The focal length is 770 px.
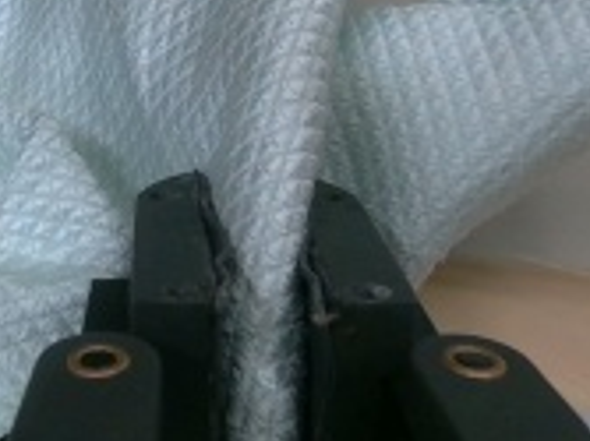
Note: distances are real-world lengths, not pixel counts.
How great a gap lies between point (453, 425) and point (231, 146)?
0.042 meters

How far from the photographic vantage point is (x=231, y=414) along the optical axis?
0.083m

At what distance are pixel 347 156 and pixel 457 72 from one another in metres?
0.017

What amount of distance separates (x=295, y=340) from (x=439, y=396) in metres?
0.020

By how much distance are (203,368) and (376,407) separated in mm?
18

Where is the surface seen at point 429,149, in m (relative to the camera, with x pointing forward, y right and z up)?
(0.100, 0.016, 0.009)

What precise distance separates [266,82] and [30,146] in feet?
0.129

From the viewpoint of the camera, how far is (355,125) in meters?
0.102

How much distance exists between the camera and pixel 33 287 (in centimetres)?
9.4

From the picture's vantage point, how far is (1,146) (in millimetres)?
109

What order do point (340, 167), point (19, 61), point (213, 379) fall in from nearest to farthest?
point (213, 379) < point (340, 167) < point (19, 61)

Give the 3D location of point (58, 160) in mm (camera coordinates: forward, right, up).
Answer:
(105, -34, 9)

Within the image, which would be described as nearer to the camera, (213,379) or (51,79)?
(213,379)

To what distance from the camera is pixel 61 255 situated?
10.0 cm

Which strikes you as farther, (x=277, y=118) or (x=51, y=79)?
(x=51, y=79)

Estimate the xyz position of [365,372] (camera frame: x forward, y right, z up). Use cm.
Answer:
(7.8, 0.7, -1.5)

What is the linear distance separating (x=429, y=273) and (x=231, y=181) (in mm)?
33

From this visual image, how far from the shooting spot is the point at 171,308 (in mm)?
76

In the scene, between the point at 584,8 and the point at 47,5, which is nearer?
the point at 584,8

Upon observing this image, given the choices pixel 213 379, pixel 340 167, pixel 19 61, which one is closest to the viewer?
pixel 213 379

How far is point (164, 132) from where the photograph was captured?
102 millimetres

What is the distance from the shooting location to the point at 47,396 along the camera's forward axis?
64mm

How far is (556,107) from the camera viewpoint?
98mm
